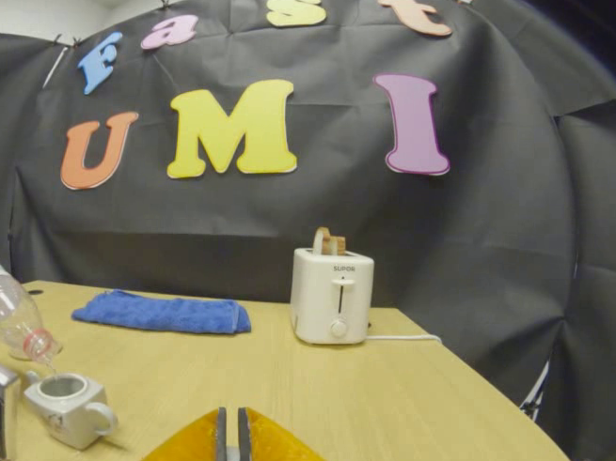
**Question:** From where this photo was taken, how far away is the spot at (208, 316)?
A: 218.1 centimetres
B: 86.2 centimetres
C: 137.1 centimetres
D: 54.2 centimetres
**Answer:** D

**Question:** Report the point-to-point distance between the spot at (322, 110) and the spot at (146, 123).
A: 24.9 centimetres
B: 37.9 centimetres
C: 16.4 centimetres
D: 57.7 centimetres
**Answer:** D

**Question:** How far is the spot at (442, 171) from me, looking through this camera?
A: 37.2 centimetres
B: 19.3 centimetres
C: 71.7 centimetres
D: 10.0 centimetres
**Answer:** C

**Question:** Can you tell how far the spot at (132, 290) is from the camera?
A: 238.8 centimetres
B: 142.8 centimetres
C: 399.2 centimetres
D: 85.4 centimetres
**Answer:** D

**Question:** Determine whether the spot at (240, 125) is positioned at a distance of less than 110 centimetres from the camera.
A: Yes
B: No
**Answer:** A

